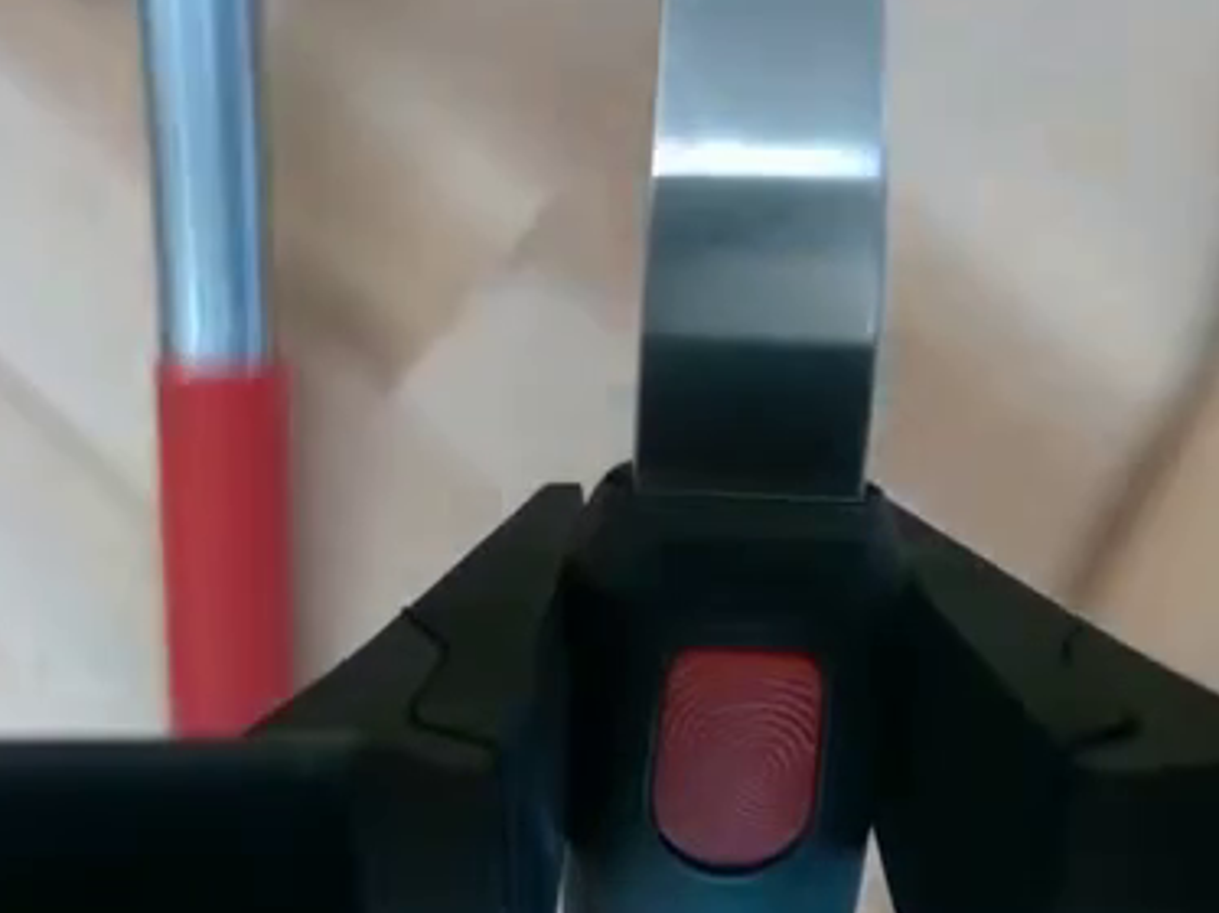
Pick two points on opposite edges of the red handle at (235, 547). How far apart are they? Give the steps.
Physical size: about 1.9 cm
Endpoints: (166, 550), (289, 546)
Size in the image = sqrt((289 - 166)^2 + (550 - 546)^2) = 123 px
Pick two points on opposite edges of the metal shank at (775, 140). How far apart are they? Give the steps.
Physical size: about 1.7 cm
Endpoints: (656, 134), (880, 147)
Size in the image = sqrt((880 - 656)^2 + (147 - 134)^2) = 224 px
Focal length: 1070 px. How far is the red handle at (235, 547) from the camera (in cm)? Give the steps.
Depth = focal length * physical size / size in the image = 1070 * 1.9 / 123 = 16.5 cm
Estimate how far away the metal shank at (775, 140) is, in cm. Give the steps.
Depth = focal length * physical size / size in the image = 1070 * 1.7 / 224 = 8.1 cm
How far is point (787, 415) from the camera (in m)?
0.081
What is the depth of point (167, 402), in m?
0.166
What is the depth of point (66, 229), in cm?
18.9
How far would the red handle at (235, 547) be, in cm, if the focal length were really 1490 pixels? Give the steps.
Depth = focal length * physical size / size in the image = 1490 * 1.9 / 123 = 23.0 cm
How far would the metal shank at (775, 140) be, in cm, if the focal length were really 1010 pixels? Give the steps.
Depth = focal length * physical size / size in the image = 1010 * 1.7 / 224 = 7.7 cm
